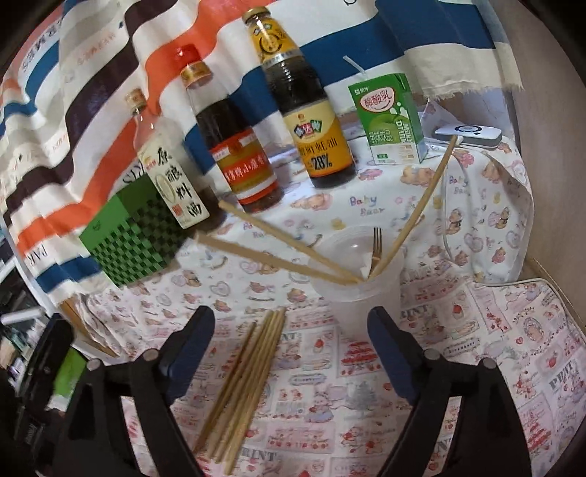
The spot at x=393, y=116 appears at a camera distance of 8 inches.
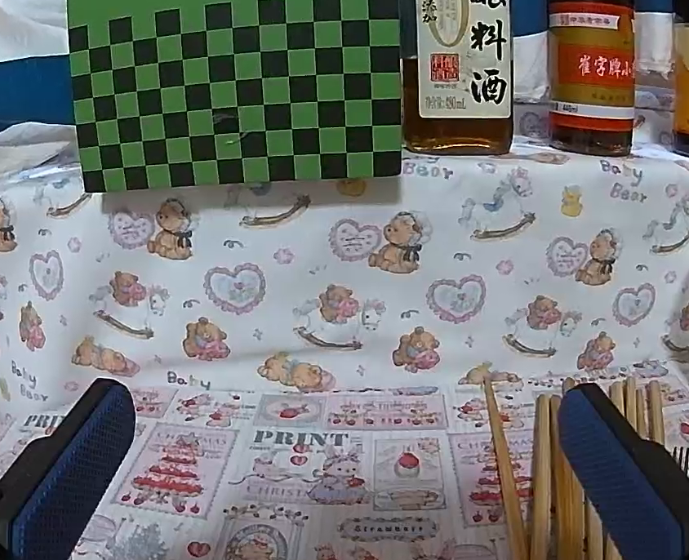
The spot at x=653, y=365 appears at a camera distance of 12 inches.
